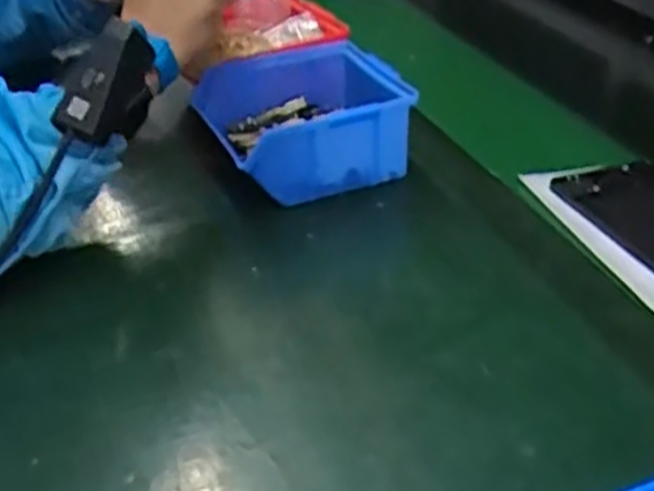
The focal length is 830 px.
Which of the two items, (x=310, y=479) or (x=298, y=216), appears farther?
(x=298, y=216)

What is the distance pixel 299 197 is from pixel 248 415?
0.205 meters

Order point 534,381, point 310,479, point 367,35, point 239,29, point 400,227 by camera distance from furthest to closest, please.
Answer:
point 367,35
point 239,29
point 400,227
point 534,381
point 310,479

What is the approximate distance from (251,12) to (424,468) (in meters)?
0.472

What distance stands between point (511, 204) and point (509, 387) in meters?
0.185

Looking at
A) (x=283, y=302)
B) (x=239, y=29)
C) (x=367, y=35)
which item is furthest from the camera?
(x=367, y=35)

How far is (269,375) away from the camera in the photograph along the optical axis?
43.6 centimetres

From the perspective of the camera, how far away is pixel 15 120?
47.3 centimetres

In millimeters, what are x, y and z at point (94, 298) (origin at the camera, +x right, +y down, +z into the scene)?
(-138, 31, 494)

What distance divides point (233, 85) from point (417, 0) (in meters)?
0.575

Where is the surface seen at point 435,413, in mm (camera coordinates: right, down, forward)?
(54, 84, 416)

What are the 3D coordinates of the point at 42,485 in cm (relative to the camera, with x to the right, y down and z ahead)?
(-13.0, 10.9, 38.0)

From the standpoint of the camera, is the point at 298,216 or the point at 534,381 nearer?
the point at 534,381

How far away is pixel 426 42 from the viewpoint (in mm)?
1102

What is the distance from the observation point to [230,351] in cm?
46.1

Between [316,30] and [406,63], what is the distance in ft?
1.249

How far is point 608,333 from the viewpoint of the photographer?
44.8 centimetres

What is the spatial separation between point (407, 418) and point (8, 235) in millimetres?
245

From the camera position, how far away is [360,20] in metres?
1.047

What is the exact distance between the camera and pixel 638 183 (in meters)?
0.593

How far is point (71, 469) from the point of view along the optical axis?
1.254 feet

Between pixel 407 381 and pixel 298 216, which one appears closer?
pixel 407 381

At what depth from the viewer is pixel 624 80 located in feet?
3.221
